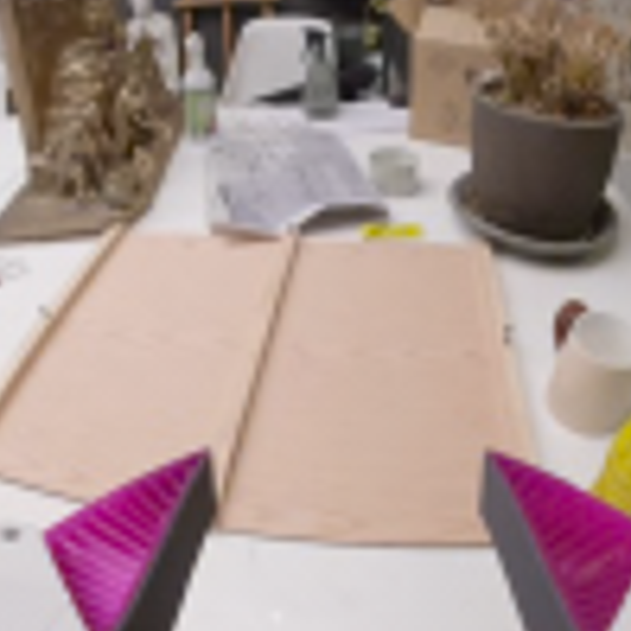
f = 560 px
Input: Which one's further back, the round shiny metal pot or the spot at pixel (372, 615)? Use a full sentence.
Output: I can't answer that: there isn't a round shiny metal pot in the photo.
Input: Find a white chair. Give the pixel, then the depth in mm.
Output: (277, 60), 1989 millimetres
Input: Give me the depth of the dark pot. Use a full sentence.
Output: Measured from the camera, the dark pot is 653 millimetres away.
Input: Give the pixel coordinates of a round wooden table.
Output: I don't see a round wooden table.
